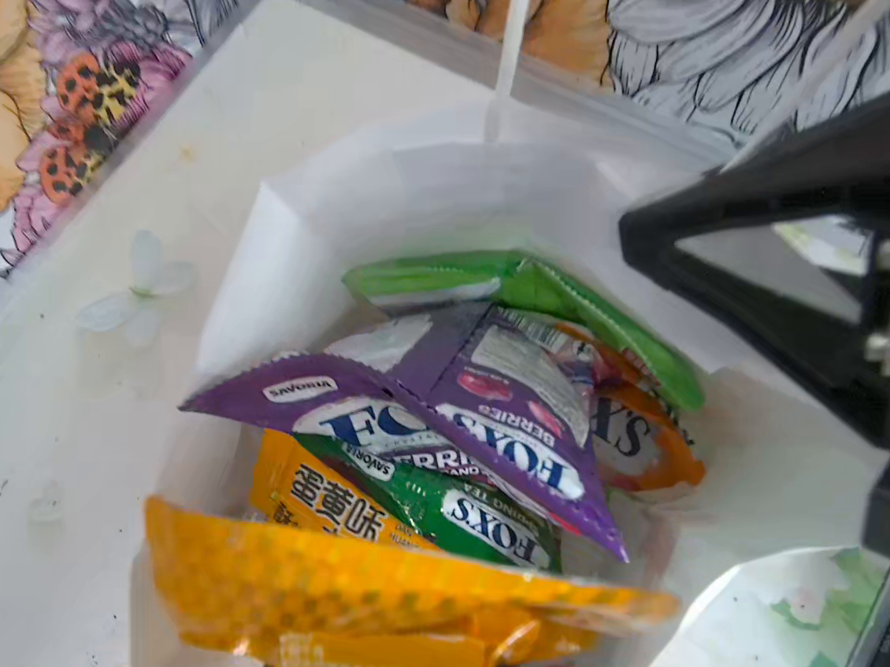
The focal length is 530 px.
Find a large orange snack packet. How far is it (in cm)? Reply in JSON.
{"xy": [381, 627], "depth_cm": 7.7}
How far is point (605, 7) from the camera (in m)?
0.488
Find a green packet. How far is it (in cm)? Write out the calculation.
Position in the image: (454, 512)
Edge pixels: (419, 532), (438, 472)
Size in pixels = √((438 - 419)² + (532 - 472)²) = 63 px
Physical size ≈ 2.1 cm
Distance = focal length · physical size / size in pixels = 530 · 2.1 / 63 = 17.7 cm
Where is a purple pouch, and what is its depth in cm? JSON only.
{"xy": [439, 390], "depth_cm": 16.0}
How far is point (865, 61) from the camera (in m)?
0.399
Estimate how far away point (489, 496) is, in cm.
19.9
